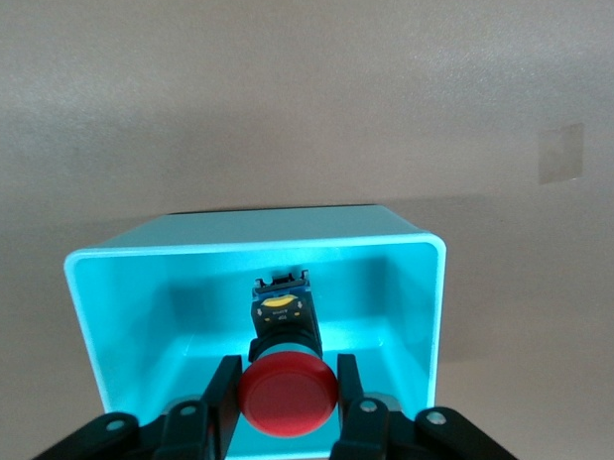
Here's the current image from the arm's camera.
Operator: Measure the straight-line distance from the spot at pixel (48,86) to the red button at (290,402).
(A) 0.114 metres (B) 0.185 metres
Robot: B
Operator: Which is more close to camera, the spot at pixel (365,166) or the cyan box at (429,287)?
(A) the spot at pixel (365,166) (B) the cyan box at (429,287)
Robot: B
Operator: Distance of the red button at (290,402) from the lens?
(A) 0.274 metres (B) 0.140 metres
Robot: B
Operator: Is the spot at pixel (284,39) nearer to the camera than the spot at pixel (519,234), or the other way round?
(A) the spot at pixel (519,234) (B) the spot at pixel (284,39)
Robot: B
Operator: In three-dimensional space, how far apart are the cyan box at (429,287) and the spot at pixel (284,39)?
(A) 0.132 metres (B) 0.074 metres (C) 0.041 metres
Robot: A
Operator: I want to know how far the spot at pixel (48,86) is from the camera.
(A) 0.841 metres (B) 0.397 metres (C) 0.188 metres (D) 0.089 metres
Robot: C
